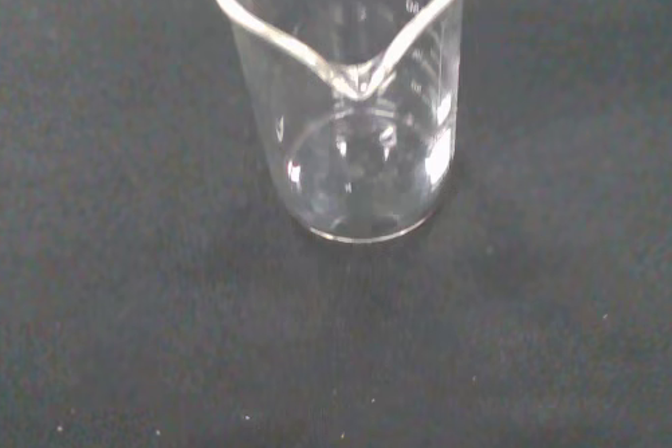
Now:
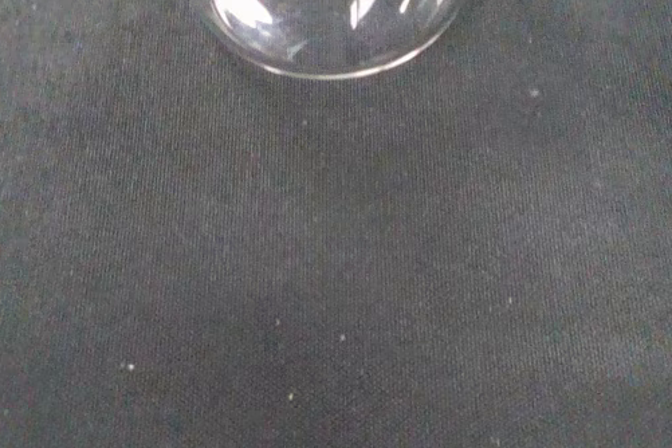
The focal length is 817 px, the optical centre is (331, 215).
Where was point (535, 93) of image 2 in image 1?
[490, 250]
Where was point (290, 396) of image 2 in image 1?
[343, 435]
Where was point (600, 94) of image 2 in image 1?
[530, 250]
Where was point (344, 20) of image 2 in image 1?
[371, 209]
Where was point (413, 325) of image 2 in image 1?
[416, 393]
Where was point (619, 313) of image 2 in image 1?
[540, 384]
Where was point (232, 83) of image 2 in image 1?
[304, 246]
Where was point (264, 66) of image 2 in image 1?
[324, 235]
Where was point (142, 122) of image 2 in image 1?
[250, 271]
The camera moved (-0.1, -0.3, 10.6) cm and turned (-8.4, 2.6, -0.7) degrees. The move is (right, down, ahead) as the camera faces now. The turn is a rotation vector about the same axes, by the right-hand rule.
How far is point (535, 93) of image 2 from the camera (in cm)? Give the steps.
Match in image 1: (490, 250)
Lens distortion: small
Corrected for the turn = (490, 250) rotated by (8.4, -2.6, 0.7) degrees = (453, 132)
Parallax in x = 453 - 535 = -82 px
Pixels from centre = 453 - 331 = 122 px
Depth = (focal length * move right - pixels from centre * move ahead) / parallax = (817 * (-0.1) - 122 * 10.6) / (-82) = (-81.7 - 1293.2) / (-82) = -1374.9 / (-82) = 16.8 cm
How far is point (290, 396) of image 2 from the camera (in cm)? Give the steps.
Match in image 1: (343, 435)
Lens distortion: small
Corrected for the turn = (343, 435) rotated by (8.4, -2.6, 0.7) degrees = (304, 311)
Parallax in y = 311 - 396 = -85 px
Pixels from centre = 311 - 215 = 96 px
Depth = (focal length * move down - pixels from centre * move ahead) / parallax = (817 * (-0.3) - 96 * 10.6) / (-85) = (-245.1 - 1017.6) / (-85) = -1262.7 / (-85) = 14.9 cm
